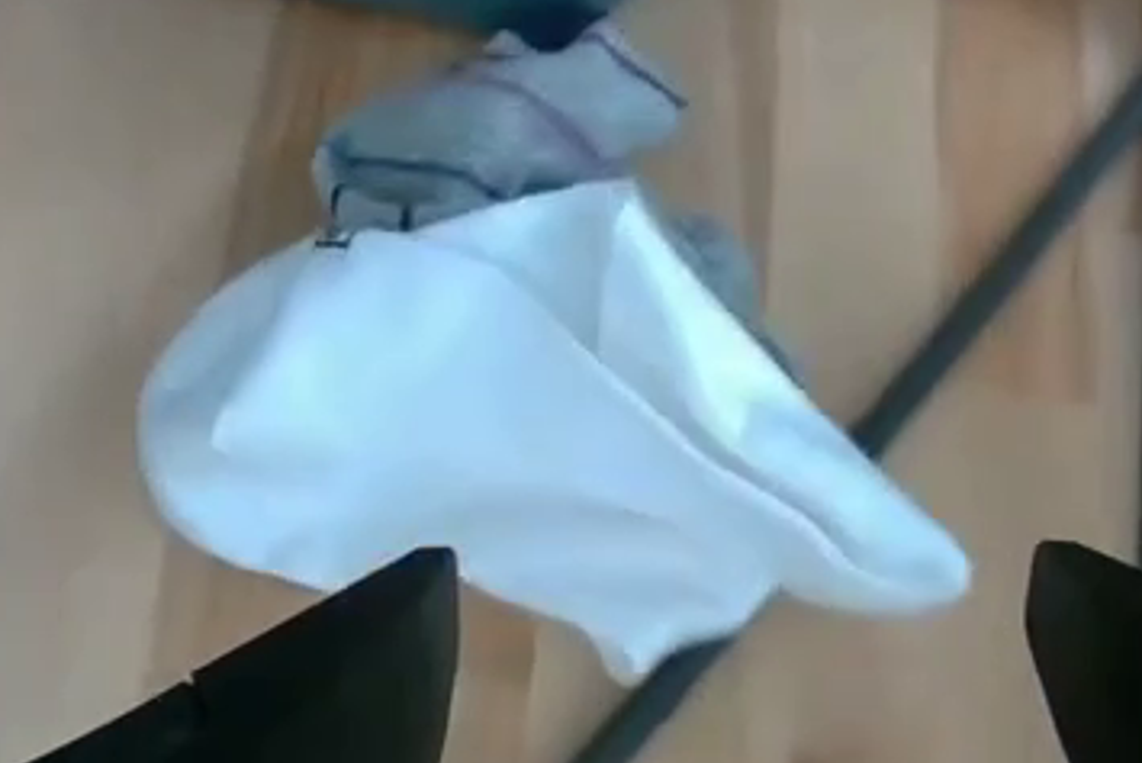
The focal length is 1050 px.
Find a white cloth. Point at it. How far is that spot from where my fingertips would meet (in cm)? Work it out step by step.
Where the fingertips would meet: at (775, 609), depth ≈ 10.9 cm
White cloth: at (477, 384), depth ≈ 19.5 cm
Ahead = object depth - fingertip depth = 19.5 - 10.9 = 8.6 cm
Right of the fingertips ≈ -4.7 cm
Down from the fingertips ≈ -2.7 cm
Straight-line distance = √(ahead² + right² + down²) = √(8.6² + (-4.7)² + (-2.7)²) = 10.2 cm
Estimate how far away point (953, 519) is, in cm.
24.2
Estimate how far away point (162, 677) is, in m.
0.20
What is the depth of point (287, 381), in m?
0.19
